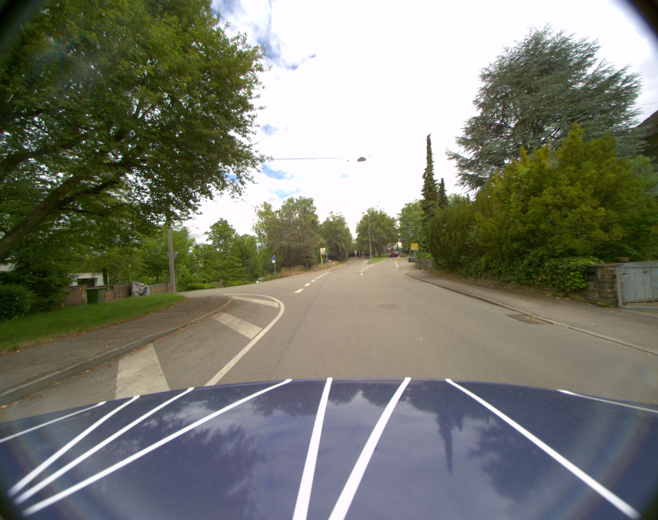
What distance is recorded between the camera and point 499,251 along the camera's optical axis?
9234mm

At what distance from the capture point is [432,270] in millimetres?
19544

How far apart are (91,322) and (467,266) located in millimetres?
15718

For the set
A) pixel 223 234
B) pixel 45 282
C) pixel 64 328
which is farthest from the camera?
pixel 223 234

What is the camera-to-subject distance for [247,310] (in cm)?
840

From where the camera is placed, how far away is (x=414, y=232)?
76349 mm

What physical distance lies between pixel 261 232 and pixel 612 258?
38.4m

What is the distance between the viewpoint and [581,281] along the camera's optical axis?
20.4ft

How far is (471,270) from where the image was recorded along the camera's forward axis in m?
12.1

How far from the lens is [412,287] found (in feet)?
49.3

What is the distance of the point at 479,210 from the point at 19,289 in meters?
19.9

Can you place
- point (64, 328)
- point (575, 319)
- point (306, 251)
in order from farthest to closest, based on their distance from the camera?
point (306, 251), point (64, 328), point (575, 319)

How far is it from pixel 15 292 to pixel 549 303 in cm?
1908

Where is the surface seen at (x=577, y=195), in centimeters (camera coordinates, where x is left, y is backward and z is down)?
(-747, -697, -202)

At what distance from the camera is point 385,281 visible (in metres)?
19.3

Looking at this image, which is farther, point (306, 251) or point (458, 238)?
point (306, 251)

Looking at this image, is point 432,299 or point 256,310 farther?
point 432,299

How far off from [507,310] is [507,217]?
12.0ft

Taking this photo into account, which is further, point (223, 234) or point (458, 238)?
point (223, 234)

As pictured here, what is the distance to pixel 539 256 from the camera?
24.7ft

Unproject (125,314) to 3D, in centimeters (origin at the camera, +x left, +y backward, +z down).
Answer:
(752, -848, 189)

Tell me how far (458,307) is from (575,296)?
3220mm

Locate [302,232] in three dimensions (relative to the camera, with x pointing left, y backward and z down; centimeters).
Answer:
(365, -3059, -396)
